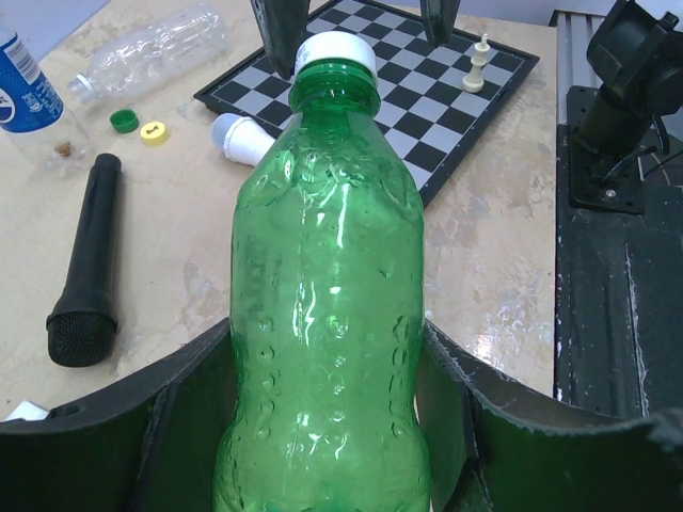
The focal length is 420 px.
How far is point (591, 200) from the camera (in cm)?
41.9
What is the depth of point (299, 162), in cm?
11.5
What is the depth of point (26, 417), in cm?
26.6
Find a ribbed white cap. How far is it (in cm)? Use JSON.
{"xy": [326, 45], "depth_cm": 13.7}
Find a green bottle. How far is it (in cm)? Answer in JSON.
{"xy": [323, 436], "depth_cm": 9.6}
